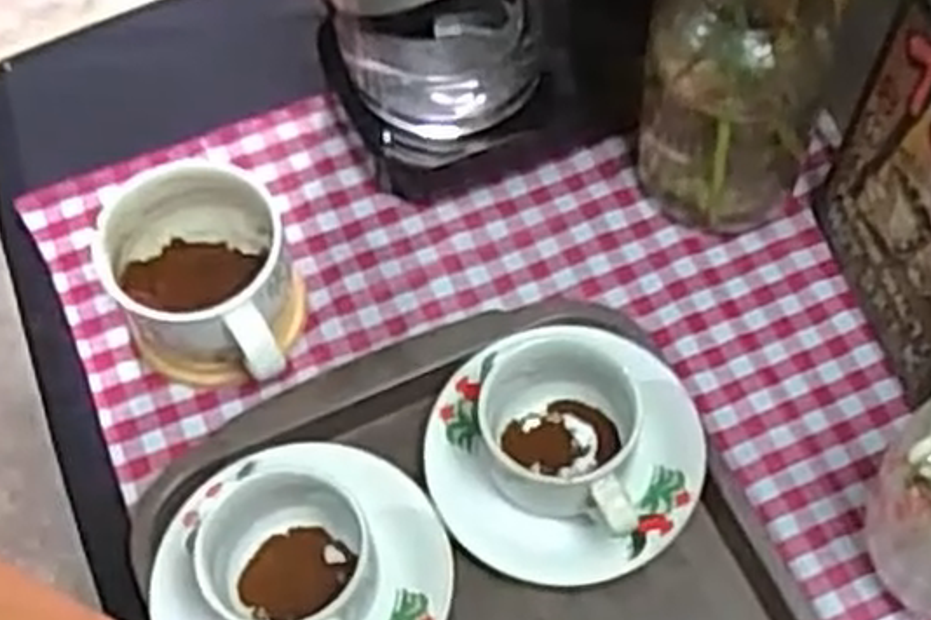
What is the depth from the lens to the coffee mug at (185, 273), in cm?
66.9
